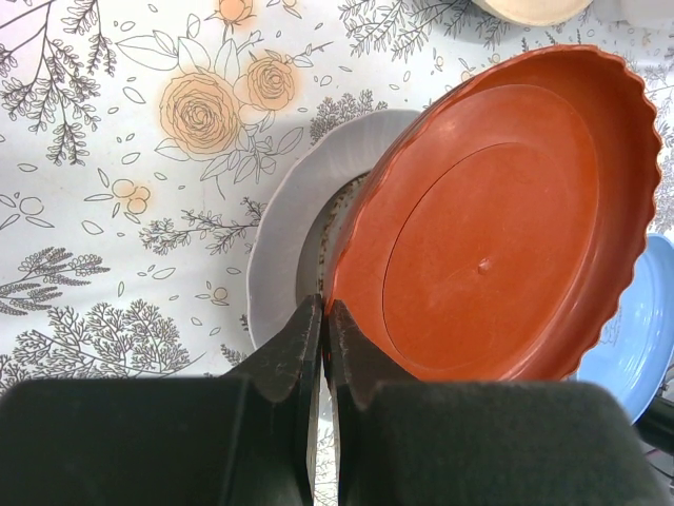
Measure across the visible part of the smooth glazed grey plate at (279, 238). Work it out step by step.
Physical span ~ 12.1 cm
Edge pixels: (249, 328), (368, 114)
Span in the image = sqrt((368 - 249)**2 + (328 - 114)**2) = 245 px
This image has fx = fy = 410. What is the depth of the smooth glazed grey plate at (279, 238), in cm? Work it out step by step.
Distance from the camera = focal length * physical span / span in the image = 410 * 12.1 / 245 = 20.2 cm
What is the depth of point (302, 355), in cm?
9.0
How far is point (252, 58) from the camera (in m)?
0.208
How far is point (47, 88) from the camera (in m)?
0.168
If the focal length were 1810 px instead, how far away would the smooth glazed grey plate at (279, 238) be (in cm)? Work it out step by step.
Distance from the camera = focal length * physical span / span in the image = 1810 * 12.1 / 245 = 89.4 cm
